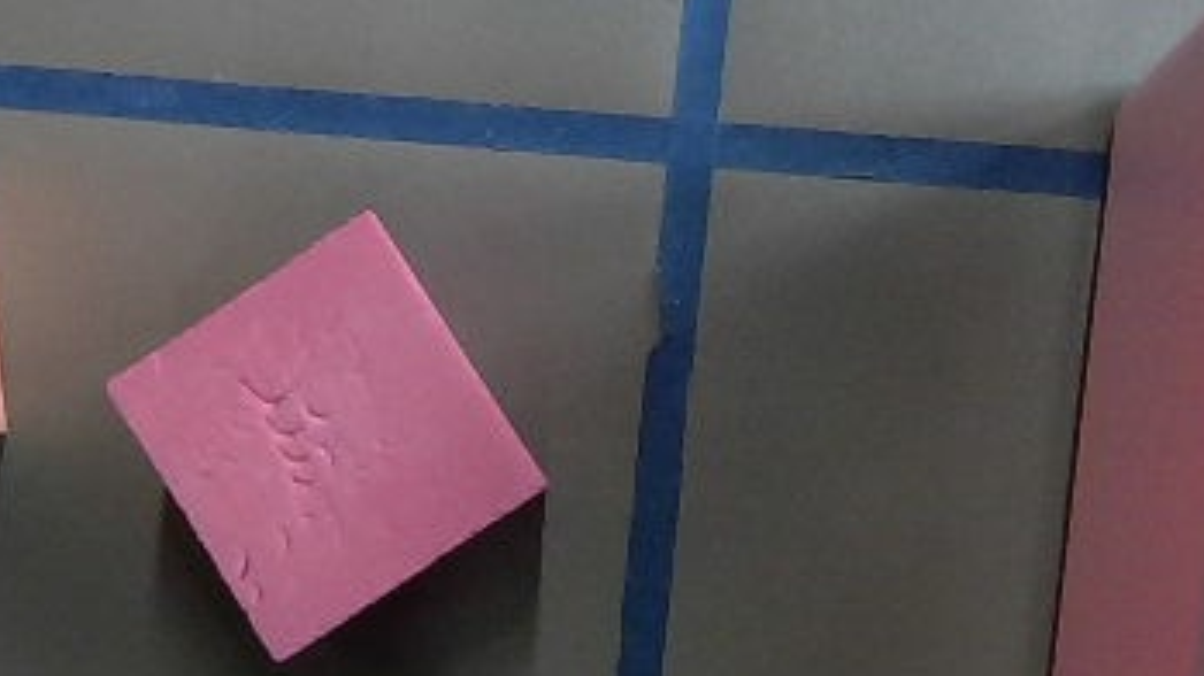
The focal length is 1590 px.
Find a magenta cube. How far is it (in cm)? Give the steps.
Location: (322, 429)
Edge pixels: (235, 299), (413, 574)
Apparent size = sqrt((413 - 235)**2 + (574 - 299)**2) = 328 px
Real size ~ 6.1 cm
Distance from the camera = focal length * real size / apparent size = 1590 * 6.1 / 328 = 29.6 cm
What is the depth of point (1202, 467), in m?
0.255
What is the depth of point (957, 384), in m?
0.341
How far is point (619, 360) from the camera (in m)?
0.347
